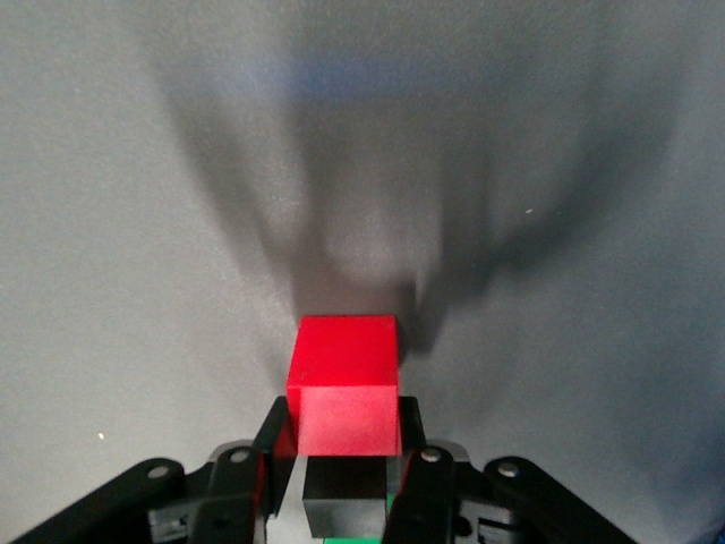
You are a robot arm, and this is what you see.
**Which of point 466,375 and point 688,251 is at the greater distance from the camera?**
point 466,375

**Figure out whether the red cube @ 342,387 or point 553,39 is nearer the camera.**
point 553,39

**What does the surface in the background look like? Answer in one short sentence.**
It is a plain, smooth grey surface with shadows cast across it.

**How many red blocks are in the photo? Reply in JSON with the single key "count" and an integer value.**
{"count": 1}

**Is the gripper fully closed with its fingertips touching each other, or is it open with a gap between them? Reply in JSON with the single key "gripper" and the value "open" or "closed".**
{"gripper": "open"}

